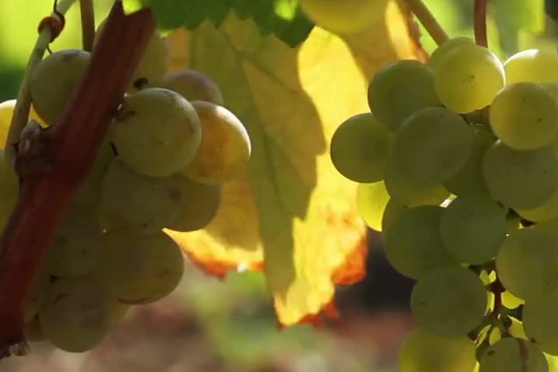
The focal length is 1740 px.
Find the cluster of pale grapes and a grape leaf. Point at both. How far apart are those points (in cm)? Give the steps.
Cluster of pale grapes: at (486, 202), depth ~ 36.5 cm
Grape leaf: at (289, 154), depth ~ 47.5 cm
Difference across the image ~ 5.5 cm
Depth difference = 47.5 - 36.5 = 11.0 cm
Total distance = sqrt(difference across the image**2 + depth difference**2) = sqrt(5.5**2 + 11.0**2) = 12.3 cm
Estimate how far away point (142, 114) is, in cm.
37.6
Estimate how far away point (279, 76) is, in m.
0.476
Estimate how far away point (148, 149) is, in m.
0.373
